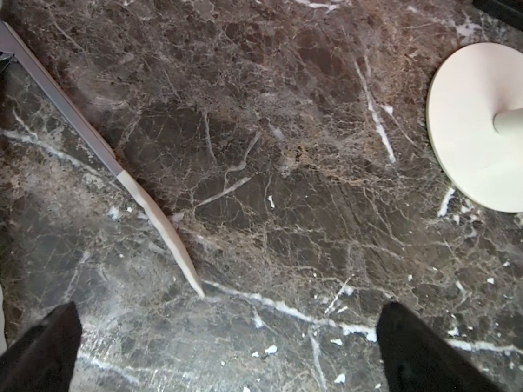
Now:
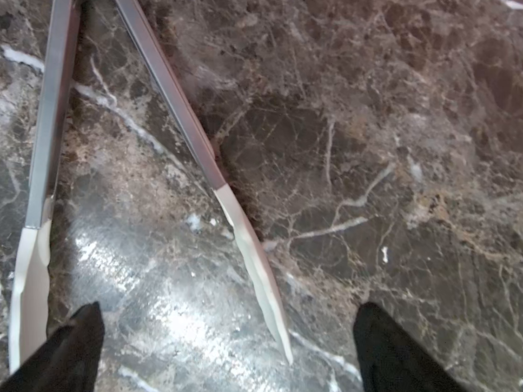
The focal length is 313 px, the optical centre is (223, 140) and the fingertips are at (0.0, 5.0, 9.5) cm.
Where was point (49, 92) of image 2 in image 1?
out of view
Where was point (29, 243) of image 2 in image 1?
out of view
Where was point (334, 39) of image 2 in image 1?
[193, 56]
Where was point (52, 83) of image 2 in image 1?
out of view
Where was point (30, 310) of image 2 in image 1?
out of view
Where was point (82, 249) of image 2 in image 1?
[26, 257]
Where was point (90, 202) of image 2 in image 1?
[27, 218]
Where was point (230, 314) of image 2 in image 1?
[158, 281]
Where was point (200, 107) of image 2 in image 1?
[103, 125]
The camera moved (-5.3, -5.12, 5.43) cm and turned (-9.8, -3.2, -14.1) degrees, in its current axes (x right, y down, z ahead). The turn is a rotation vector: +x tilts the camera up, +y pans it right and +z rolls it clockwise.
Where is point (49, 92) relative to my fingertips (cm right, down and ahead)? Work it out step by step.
Match in image 1: out of view, so can't triangulate
Estimated depth ≈ 14.7 cm
Right of the camera ≈ -8.2 cm
Down from the camera ≈ -2.1 cm
Offset = (right, down, depth) - fingertips = (-8.2, -2.1, 14.7) - (0.0, 5.0, 9.5) = (-8.2, -7.1, 5.2) cm
Between the fingers? no
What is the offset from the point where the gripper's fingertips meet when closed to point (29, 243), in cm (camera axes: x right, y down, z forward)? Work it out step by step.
Match in image 1: out of view, so can't triangulate
Estimated depth ≈ 14.2 cm
Right of the camera ≈ -8.8 cm
Down from the camera ≈ 4.4 cm
Offset = (right, down, depth) - fingertips = (-8.8, 4.4, 14.2) - (0.0, 5.0, 9.5) = (-8.8, -0.6, 4.7) cm
Between the fingers? no
